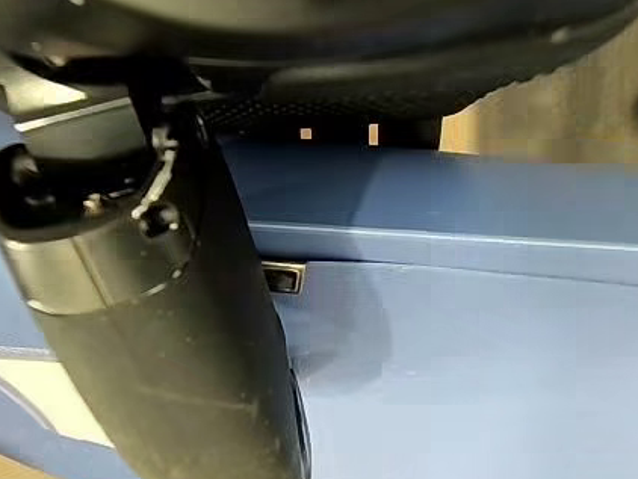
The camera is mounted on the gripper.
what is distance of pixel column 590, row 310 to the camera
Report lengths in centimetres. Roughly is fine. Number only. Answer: 9
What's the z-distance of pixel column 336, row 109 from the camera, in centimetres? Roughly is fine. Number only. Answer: 8
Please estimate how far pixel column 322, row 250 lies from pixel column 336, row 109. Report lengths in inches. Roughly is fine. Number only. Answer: 1
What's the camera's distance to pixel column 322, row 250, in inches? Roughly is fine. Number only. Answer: 3
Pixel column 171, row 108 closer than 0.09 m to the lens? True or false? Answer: True
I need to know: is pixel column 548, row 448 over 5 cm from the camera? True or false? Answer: True
